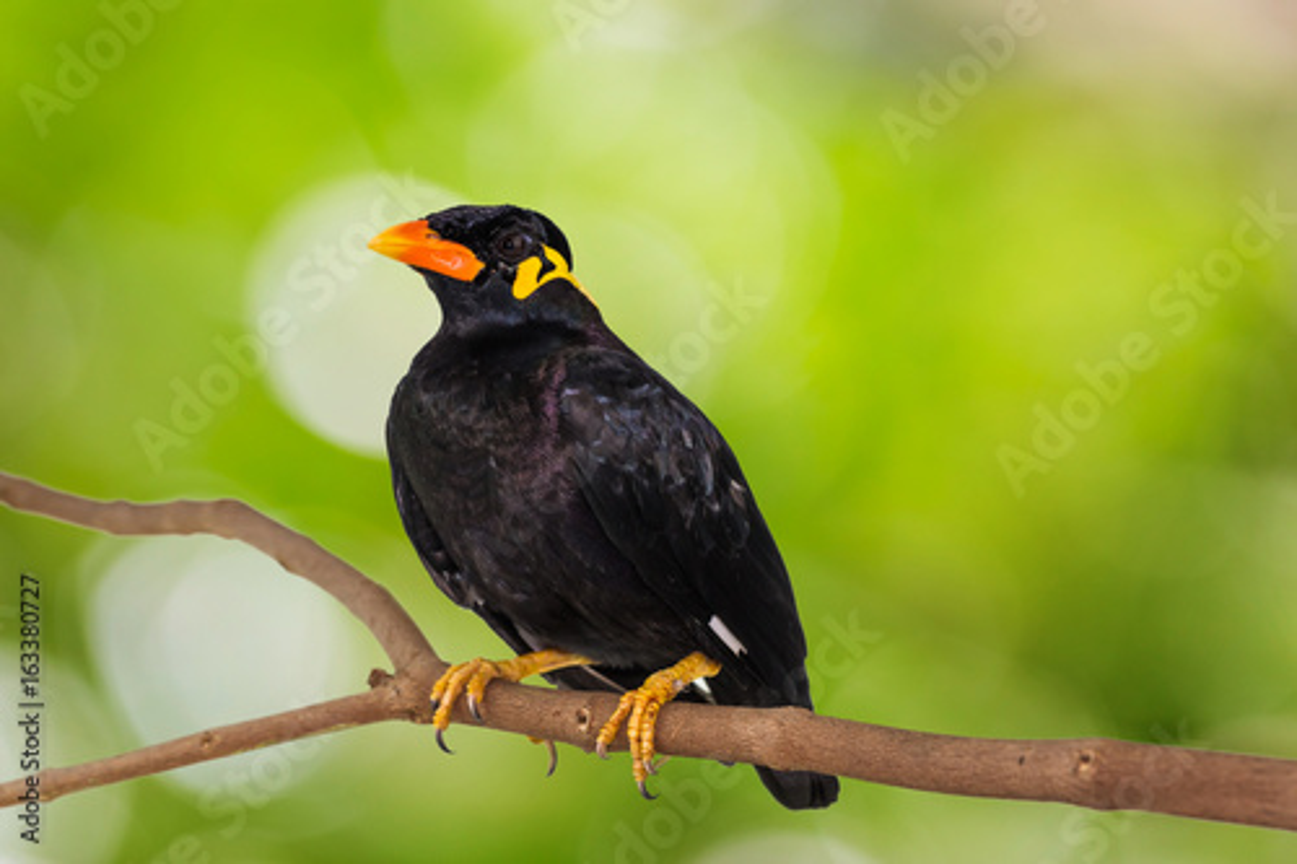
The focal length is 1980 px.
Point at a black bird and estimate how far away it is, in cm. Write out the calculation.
Pixel: (579, 496)
Endpoints: (408, 227), (792, 808)
Size in pixels = √((792 − 408)² + (808 − 227)²) = 696 px
Physical size ≈ 23.5 cm
Depth = focal length × physical size / size in pixels = 1980 × 23.5 / 696 = 66.9 cm
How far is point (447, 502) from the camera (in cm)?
67.3
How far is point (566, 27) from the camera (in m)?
0.80
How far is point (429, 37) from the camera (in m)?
0.82
